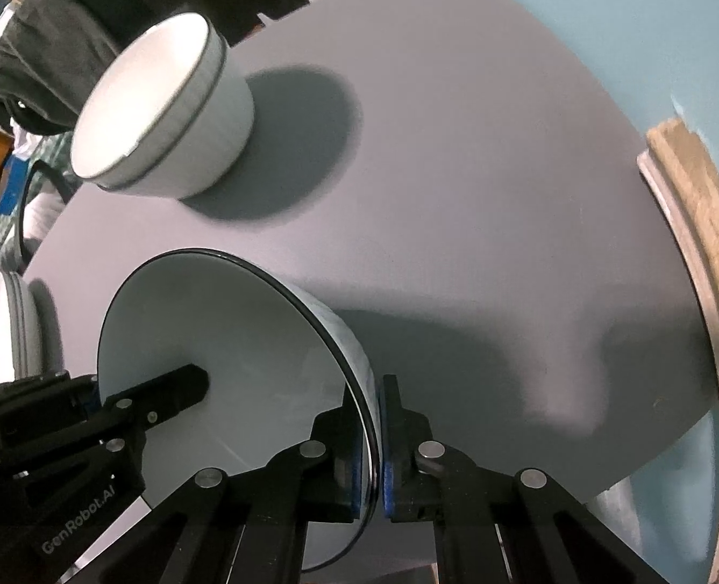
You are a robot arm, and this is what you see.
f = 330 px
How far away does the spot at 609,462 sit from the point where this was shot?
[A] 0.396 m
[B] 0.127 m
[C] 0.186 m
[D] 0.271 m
[B]

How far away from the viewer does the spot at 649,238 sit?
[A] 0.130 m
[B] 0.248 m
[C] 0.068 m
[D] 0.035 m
[A]

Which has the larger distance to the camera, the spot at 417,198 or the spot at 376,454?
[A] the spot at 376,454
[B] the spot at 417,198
[B]

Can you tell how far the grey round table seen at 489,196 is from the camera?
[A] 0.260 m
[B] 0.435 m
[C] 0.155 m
[C]

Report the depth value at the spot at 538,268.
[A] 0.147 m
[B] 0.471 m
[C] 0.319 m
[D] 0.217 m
[A]

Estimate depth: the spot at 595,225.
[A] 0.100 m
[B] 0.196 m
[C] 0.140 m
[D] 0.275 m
[C]

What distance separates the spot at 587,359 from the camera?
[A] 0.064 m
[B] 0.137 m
[B]

